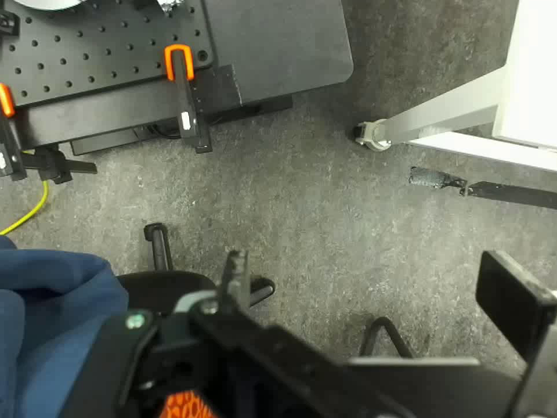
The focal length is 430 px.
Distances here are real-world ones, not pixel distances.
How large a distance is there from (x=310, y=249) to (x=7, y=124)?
2.971 ft

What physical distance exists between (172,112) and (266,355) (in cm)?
45.5

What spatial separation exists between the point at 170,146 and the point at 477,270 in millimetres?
983

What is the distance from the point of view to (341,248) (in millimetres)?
1264

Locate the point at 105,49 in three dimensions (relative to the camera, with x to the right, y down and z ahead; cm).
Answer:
(-19.5, -17.9, 48.0)

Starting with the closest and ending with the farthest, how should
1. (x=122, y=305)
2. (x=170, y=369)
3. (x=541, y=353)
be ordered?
(x=541, y=353) → (x=170, y=369) → (x=122, y=305)

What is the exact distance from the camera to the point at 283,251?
1260 mm

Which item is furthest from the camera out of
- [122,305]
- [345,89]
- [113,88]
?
[345,89]

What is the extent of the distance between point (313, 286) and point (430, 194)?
44.3cm

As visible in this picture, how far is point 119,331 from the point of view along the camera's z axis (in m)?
0.103

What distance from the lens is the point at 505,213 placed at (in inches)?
50.03

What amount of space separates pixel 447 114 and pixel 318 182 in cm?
59.8

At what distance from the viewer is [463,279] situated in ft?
4.199

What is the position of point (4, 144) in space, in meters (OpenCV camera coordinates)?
(-0.300, -0.071, 0.468)

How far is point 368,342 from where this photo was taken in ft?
4.145

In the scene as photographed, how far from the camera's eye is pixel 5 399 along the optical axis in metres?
0.302

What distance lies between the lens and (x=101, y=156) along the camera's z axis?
1223 mm

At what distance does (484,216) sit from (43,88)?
3.909 feet

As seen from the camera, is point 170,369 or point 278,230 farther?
point 278,230

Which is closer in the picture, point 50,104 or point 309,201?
point 50,104

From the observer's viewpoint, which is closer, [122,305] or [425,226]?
[122,305]

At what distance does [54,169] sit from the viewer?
0.544m

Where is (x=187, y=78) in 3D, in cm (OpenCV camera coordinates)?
(-10.2, -14.8, 48.0)
